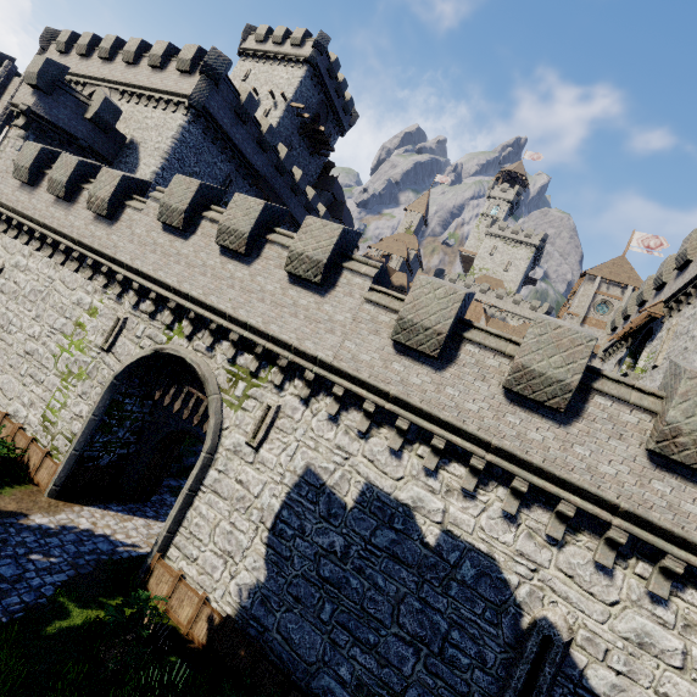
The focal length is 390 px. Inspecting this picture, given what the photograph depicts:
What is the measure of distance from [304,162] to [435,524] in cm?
4486

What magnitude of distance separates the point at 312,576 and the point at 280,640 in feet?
5.77

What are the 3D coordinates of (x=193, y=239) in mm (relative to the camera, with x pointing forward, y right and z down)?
(13716, -5512, -3868)

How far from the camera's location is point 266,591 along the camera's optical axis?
1051 centimetres

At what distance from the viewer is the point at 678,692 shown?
25.0 ft

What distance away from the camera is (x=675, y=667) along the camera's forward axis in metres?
7.72

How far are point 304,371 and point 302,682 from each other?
787 cm

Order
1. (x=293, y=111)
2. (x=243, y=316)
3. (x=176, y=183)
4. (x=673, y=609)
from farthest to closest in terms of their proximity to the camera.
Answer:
(x=293, y=111)
(x=176, y=183)
(x=243, y=316)
(x=673, y=609)

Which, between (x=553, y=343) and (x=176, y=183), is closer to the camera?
(x=553, y=343)

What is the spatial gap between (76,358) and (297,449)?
32.8ft

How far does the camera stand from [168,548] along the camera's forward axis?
11.7 metres

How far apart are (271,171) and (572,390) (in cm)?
3167

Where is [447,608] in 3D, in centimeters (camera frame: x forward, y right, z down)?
(913, 230, 604)

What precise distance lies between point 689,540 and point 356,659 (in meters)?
7.66

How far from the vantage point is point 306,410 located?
11364mm

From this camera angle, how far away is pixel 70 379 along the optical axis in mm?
14659

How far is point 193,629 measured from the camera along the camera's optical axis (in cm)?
1070

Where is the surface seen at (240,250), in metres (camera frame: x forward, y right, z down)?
(12.54, -3.49, -3.17)

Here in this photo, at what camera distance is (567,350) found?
8705 mm

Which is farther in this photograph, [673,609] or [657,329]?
[657,329]

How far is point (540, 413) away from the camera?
9.05 meters

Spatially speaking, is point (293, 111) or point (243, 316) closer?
point (243, 316)

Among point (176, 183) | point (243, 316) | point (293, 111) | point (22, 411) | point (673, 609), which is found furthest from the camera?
point (293, 111)
